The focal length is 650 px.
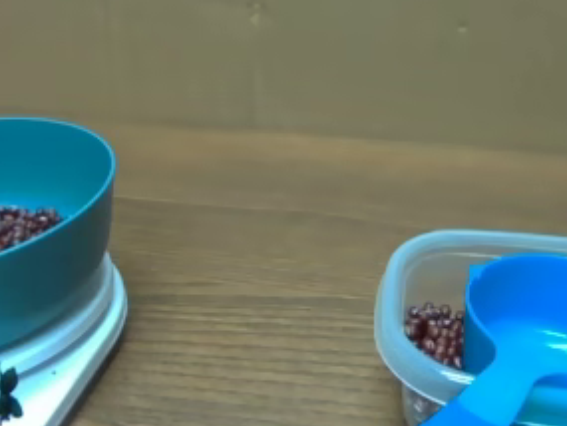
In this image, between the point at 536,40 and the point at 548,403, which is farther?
the point at 536,40

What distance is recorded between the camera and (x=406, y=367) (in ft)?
0.86

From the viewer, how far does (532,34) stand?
1.800ft

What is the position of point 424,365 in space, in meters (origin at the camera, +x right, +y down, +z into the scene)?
(0.056, 0.060, 0.259)

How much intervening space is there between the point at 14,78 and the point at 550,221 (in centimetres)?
54.4

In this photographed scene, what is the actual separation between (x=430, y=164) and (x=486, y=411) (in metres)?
0.37

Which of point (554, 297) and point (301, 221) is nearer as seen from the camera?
point (554, 297)

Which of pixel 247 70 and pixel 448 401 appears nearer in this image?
pixel 448 401

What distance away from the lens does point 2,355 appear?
1.024 ft

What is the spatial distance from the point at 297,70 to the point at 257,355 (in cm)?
32.5

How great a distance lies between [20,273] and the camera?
28.3 centimetres

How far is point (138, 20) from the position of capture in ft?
2.04

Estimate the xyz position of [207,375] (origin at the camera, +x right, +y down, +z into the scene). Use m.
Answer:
(-0.040, 0.086, 0.356)

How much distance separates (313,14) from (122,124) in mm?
228

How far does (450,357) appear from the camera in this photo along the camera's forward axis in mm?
319

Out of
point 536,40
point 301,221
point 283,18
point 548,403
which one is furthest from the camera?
point 283,18

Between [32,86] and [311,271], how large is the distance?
0.41 metres

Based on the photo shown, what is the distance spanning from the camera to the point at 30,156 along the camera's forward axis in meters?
0.40

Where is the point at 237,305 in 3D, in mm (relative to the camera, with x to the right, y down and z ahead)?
(-28, 56, 406)

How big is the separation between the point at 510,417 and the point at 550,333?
111 mm

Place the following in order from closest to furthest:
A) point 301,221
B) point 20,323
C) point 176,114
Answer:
point 20,323 < point 301,221 < point 176,114

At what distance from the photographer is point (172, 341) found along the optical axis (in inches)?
14.98

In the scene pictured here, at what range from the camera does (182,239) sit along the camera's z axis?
47.3cm
